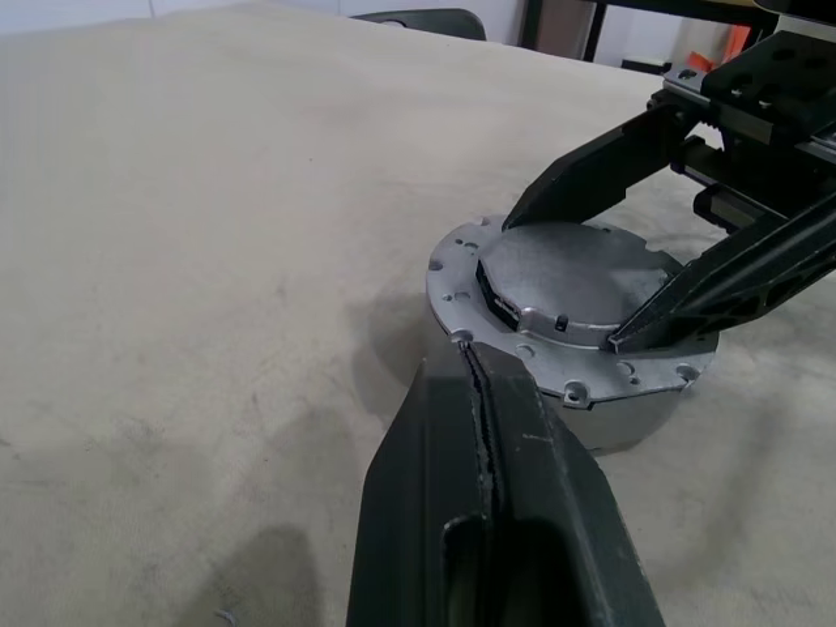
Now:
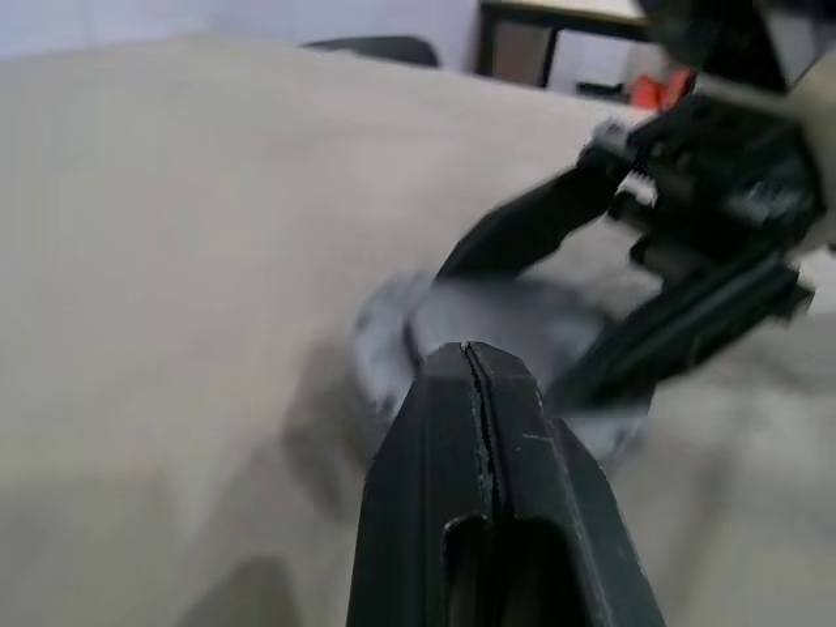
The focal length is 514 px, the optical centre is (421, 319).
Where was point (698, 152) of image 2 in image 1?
[778, 89]
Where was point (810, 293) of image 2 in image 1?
out of view
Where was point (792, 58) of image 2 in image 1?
out of view
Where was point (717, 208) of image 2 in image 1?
[798, 150]
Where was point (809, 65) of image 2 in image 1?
out of view
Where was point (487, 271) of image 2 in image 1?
[558, 211]
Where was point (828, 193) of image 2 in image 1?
out of view
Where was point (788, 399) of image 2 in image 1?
out of view
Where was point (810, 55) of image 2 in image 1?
out of view
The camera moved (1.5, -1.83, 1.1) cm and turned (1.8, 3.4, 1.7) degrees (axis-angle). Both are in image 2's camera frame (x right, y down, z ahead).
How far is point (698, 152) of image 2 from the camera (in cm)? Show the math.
Same point in image 1: (778, 89)
Lens distortion: small
Corrected for the turn = (778, 89) rotated by (-1.8, -3.4, -1.7) degrees = (724, 107)
Shift in y = 107 − 152 = -45 px
Pixels from centre = 107 − 319 = -212 px
Depth = (focal length × move down − pixels from centre × move ahead) ÷ shift = (514 × (-1.83) − (-212) × 1.1) ÷ (-45) = (-940.62 − (-233.2)) ÷ (-45) = -707.42 ÷ (-45) = 15.7 cm
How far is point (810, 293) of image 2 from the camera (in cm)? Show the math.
Same point in image 1: out of view, so can't triangulate
Depth ≈ 13.7 cm
